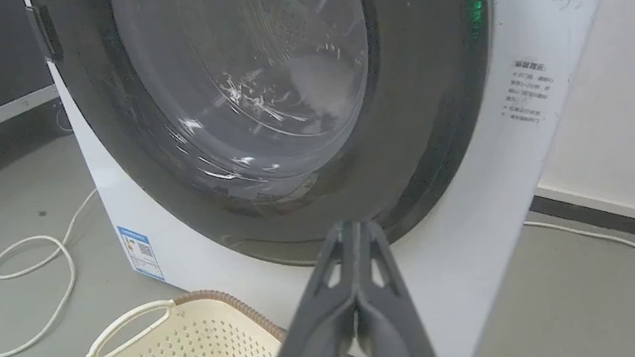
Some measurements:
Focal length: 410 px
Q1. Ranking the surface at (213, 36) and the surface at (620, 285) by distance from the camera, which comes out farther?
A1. the surface at (620, 285)

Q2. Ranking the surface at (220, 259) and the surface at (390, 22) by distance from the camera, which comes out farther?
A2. the surface at (220, 259)

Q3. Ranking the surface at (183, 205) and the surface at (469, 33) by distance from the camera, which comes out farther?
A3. the surface at (183, 205)

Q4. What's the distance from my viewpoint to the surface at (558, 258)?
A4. about 795 millimeters

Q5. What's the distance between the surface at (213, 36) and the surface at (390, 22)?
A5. about 238 millimeters

